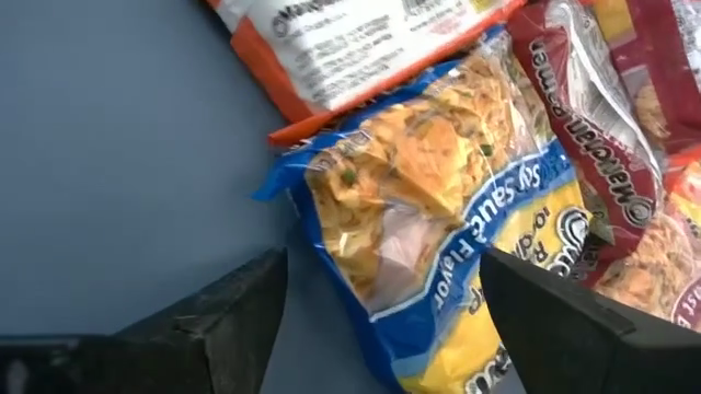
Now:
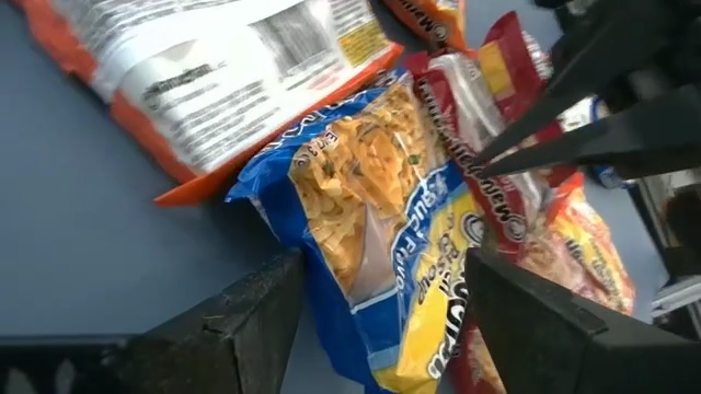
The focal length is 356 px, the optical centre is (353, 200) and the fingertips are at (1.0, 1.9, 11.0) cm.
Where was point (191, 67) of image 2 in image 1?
out of view
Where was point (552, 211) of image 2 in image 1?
[668, 184]
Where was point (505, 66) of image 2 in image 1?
[627, 5]
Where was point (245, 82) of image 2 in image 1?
[372, 16]
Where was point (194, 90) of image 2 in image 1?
[322, 18]
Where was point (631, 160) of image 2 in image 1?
out of view
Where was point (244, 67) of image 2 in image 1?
out of view
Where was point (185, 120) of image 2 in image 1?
[312, 51]
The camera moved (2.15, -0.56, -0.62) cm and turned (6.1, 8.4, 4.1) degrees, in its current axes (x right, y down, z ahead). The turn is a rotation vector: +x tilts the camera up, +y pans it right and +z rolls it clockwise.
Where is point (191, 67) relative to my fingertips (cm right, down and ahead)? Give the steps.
In image 1: out of view, so can't triangulate
Depth by eye: about 10.7 cm
Right of the camera = (x - centre x) * depth / focal length = (191 - 353) * 10.7 / 356 = -4.9 cm
Down from the camera = (y - centre y) * depth / focal length = (67 - 200) * 10.7 / 356 = -4.0 cm
Offset = (right, down, depth) - fingertips = (-4.9, -4.0, 10.7) - (1.0, 1.9, 11.0) = (-5.9, -5.9, -0.3) cm
If I closed now, would that point be between the fingertips? no
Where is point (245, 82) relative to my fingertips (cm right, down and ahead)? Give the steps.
In image 1: (372, 16)
Lens distortion: small
With the camera's turn undone = (372, 16) rotated by (-6.1, -8.4, -4.1) degrees = (309, 62)
Parallax in x = 309 - 245 = 64 px
Pixels from centre = 309 - 353 = -44 px
Depth = (focal length * move right - pixels from centre * move ahead) / parallax = (356 * 2.15 - (-44) * (-0.62)) / 64 = (765.4 - 27.28) / 64 = 738.12 / 64 = 11.5 cm
Right of the camera = (x - centre x) * depth / focal length = (245 - 353) * 11.5 / 356 = -3.5 cm
Down from the camera = (y - centre y) * depth / focal length = (82 - 200) * 11.5 / 356 = -3.8 cm
Offset = (right, down, depth) - fingertips = (-3.5, -3.8, 11.5) - (1.0, 1.9, 11.0) = (-4.5, -5.7, 0.5) cm
If I closed now, would that point be between the fingertips? no
